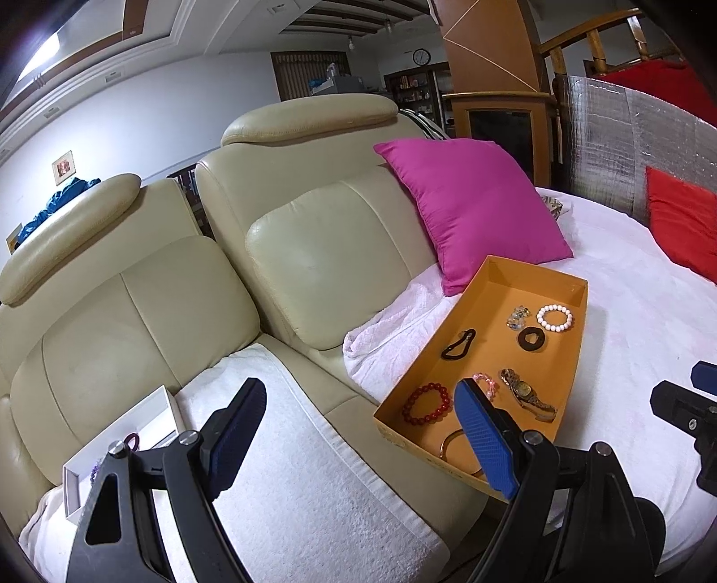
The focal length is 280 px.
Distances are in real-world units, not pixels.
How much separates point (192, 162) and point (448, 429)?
3.778 meters

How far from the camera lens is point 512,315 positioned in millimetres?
402

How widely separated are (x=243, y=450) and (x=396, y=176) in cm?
61.1

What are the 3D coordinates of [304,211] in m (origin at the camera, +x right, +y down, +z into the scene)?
(-0.099, -0.180, 0.486)

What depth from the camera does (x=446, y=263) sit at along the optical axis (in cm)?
50.6

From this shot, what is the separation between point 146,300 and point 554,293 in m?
0.743

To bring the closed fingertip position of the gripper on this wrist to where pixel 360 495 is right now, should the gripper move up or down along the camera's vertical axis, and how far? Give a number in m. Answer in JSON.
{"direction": "down", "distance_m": 0.166}

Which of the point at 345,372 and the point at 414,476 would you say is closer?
the point at 414,476

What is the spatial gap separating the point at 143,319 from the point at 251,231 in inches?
10.47

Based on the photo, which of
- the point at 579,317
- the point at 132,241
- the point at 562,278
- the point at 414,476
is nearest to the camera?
the point at 414,476

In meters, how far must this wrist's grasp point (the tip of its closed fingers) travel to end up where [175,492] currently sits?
0.096

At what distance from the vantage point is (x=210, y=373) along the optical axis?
0.450 metres

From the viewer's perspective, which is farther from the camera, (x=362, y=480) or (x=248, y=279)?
(x=248, y=279)

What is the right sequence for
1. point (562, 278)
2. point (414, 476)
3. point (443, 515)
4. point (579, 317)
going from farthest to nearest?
point (562, 278) → point (579, 317) → point (414, 476) → point (443, 515)

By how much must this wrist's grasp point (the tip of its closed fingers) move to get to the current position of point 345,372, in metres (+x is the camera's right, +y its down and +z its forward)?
(-0.023, 0.077, 0.348)

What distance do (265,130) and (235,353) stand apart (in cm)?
47.6

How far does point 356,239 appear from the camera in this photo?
50.0 centimetres

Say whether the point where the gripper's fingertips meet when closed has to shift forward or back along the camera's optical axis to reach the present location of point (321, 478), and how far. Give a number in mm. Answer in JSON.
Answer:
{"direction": "forward", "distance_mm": 136}

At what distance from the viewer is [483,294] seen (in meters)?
0.470

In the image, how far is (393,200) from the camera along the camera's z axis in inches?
21.31

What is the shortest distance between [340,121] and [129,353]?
26.70 inches

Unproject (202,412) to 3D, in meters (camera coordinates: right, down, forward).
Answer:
(-0.249, 0.165, 0.369)

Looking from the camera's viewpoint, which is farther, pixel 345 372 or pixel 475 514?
pixel 345 372

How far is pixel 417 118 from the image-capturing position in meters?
0.803

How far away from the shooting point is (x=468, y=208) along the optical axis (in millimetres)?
469

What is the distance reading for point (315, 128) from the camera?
0.538m

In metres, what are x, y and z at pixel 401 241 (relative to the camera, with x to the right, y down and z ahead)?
(0.086, -0.132, 0.532)
